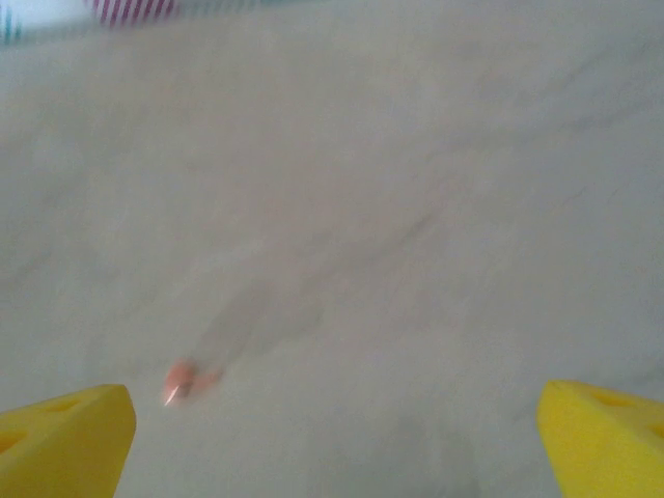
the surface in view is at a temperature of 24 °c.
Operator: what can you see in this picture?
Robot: there's a small shiny reddish-orange object, part of something pale with purple stripes, and two yellow gripper fingers.
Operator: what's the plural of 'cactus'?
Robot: cacti or cactuses
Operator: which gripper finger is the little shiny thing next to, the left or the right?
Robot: the left one
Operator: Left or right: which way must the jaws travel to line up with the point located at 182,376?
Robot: left
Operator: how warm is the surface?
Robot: the surface is at 24 °c.
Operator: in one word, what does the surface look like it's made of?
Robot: marble
